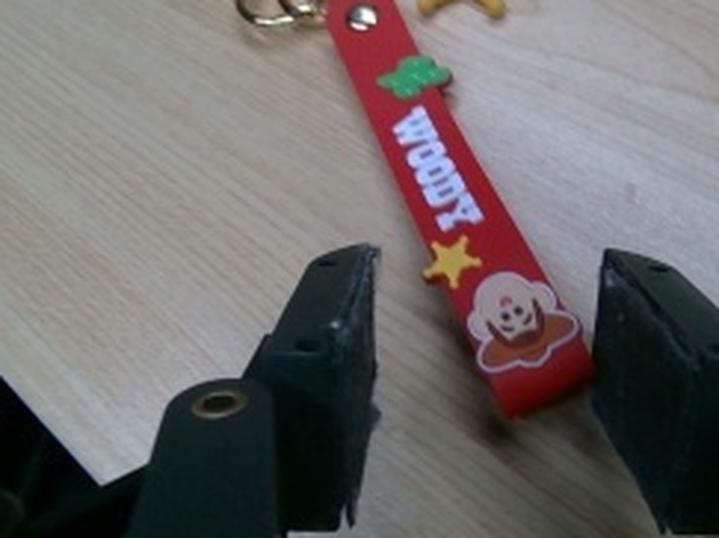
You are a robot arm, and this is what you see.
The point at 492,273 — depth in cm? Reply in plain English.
Roughly 10.8 centimetres.
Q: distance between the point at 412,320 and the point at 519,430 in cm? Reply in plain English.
Roughly 2.8 centimetres in a straight line.
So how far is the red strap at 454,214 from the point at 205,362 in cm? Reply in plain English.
roughly 5.8 centimetres
